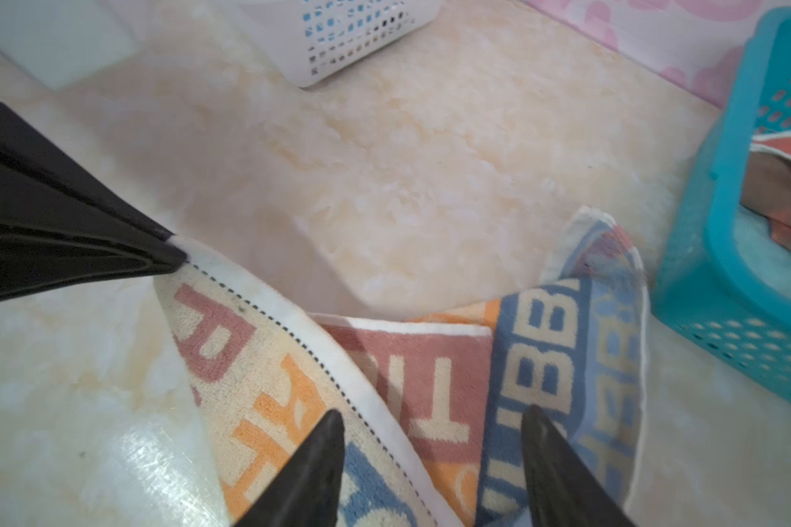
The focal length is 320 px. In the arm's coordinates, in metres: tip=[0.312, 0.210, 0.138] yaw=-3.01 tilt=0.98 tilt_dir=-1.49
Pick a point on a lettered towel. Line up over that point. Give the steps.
Lettered towel: at (422, 377)
Where the gripper would land: (415, 428)
Gap right in the picture ~ 0.004 m
Gap up in the picture ~ 0.025 m
Picture right, in the arm's axes = (cos(yaw), sin(yaw)) = (cos(-3.01), sin(-3.01)) = (-0.991, -0.131)
Picture up, in the arm's axes = (-sin(yaw), cos(yaw)) = (0.131, -0.991)
Move = gap right * picture right + gap up * picture up = 0.004 * (-0.991, -0.131) + 0.025 * (0.131, -0.991) = (-0.001, -0.025) m
New position = tip + move = (0.312, 0.210) + (-0.001, -0.025) = (0.311, 0.185) m
Distance to move = sqrt((-0.001)**2 + (-0.025)**2) = 0.025 m
Lined up before moving (within 0.02 m)? 0.025 >= 0.02, so no
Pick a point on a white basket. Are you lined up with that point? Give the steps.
White basket: at (353, 23)
Where the gripper would land: (415, 428)
Gap right in the picture ~ -0.063 m
Gap up in the picture ~ 0.297 m
Picture right, in the arm's axes = (cos(yaw), sin(yaw)) = (cos(-3.01), sin(-3.01)) = (-0.991, -0.131)
Picture up, in the arm's axes = (-sin(yaw), cos(yaw)) = (0.131, -0.991)
Move = gap right * picture right + gap up * picture up = -0.063 * (-0.991, -0.131) + 0.297 * (0.131, -0.991) = (0.101, -0.286) m
New position = tip + move = (0.312, 0.210) + (0.101, -0.286) = (0.413, -0.076) m
Distance to move = sqrt(0.101**2 + (-0.286)**2) = 0.303 m
Lined up (within 0.02 m)? 0.303 >= 0.02, so no
